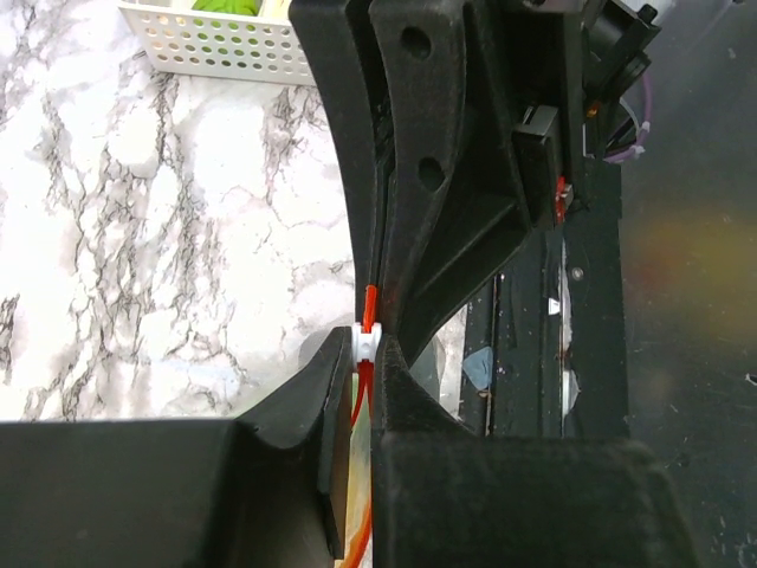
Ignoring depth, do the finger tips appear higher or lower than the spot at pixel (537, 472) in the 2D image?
higher
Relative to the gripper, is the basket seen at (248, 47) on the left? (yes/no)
yes
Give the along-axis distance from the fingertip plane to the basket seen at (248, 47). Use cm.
36.2 centimetres
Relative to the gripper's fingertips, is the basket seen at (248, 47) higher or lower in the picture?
higher
